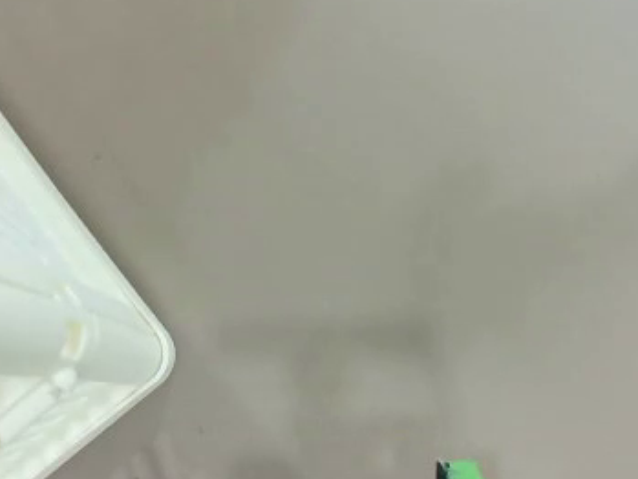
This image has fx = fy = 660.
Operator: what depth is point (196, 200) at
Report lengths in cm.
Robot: 25 centimetres
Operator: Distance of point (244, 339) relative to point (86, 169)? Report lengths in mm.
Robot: 90 millimetres
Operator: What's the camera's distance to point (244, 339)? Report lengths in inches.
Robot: 9 inches
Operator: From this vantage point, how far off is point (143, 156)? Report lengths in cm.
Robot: 25 centimetres
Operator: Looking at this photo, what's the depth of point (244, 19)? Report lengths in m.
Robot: 0.27 metres
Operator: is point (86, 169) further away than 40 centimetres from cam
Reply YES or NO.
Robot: NO
